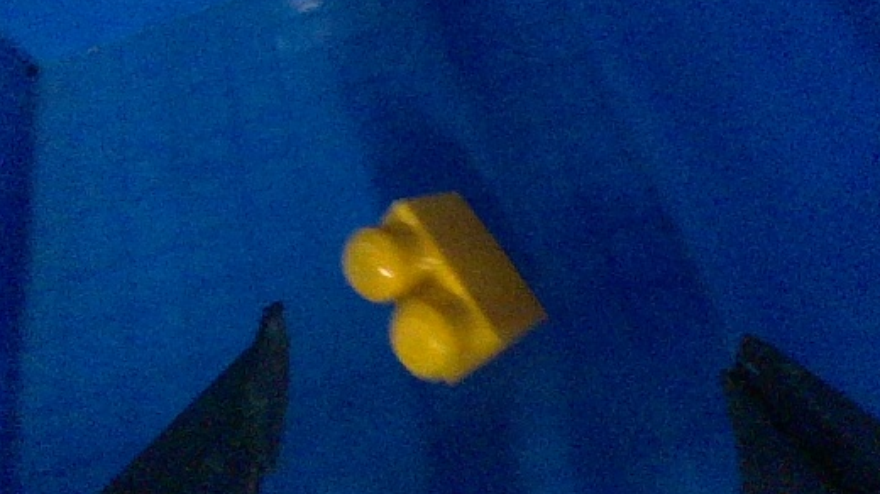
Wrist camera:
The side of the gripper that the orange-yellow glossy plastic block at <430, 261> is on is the left.
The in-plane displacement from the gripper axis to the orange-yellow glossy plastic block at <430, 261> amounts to 0.01 m left and 0.08 m down.
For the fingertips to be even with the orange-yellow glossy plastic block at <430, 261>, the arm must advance 0.15 m.
